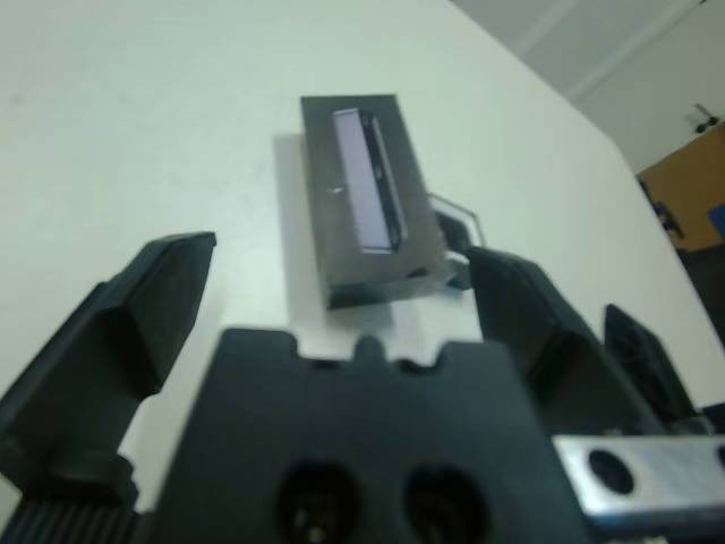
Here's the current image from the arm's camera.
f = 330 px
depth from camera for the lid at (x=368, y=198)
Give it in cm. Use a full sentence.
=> The lid at (x=368, y=198) sits 15.6 centimeters from the camera.
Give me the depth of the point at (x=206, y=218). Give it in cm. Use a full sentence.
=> The camera is separated from the point at (x=206, y=218) by 14.1 centimeters.
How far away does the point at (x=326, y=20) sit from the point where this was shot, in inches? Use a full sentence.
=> Relative to the camera, the point at (x=326, y=20) sits at a depth of 11.0 inches.
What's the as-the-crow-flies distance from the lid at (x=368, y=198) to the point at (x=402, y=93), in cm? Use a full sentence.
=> The estimated distance from the point at (x=402, y=93) to the lid at (x=368, y=198) is 19.0 centimeters.
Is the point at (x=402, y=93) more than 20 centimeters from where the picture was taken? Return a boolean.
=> true
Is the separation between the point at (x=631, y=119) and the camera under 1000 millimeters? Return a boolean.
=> false
